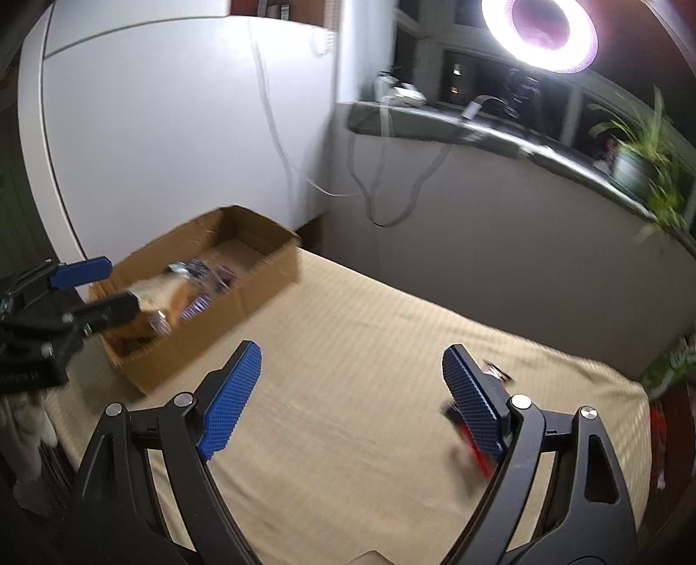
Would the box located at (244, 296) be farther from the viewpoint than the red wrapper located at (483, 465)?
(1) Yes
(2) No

1

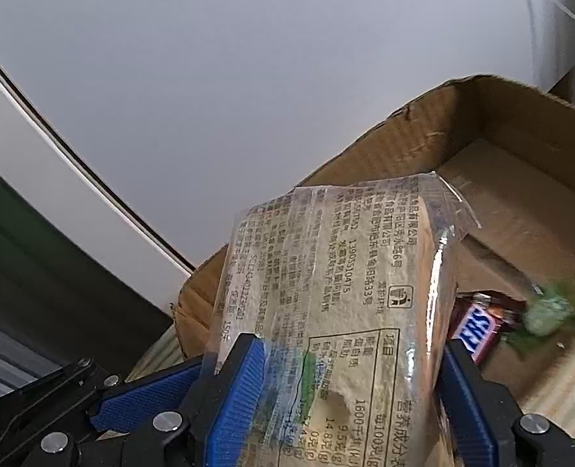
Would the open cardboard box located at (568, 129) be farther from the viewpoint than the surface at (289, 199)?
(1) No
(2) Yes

2

